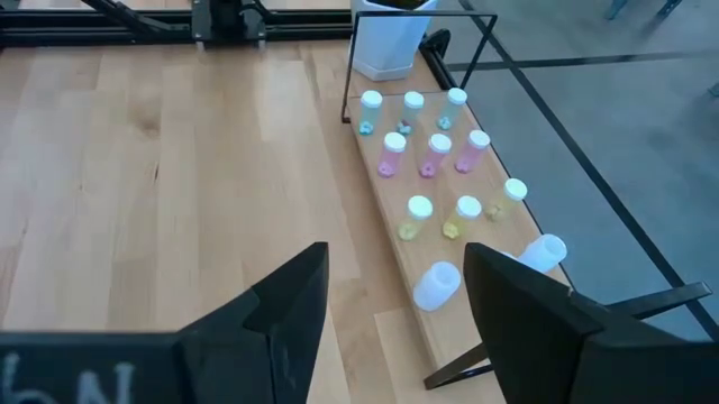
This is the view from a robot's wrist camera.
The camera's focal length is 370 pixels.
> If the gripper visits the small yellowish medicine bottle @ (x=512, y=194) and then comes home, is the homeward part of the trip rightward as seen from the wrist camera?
No.
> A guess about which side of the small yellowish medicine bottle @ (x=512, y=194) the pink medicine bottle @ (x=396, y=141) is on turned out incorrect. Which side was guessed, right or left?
Right.
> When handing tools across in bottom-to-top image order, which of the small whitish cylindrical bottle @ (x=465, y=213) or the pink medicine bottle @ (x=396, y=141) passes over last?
The pink medicine bottle.
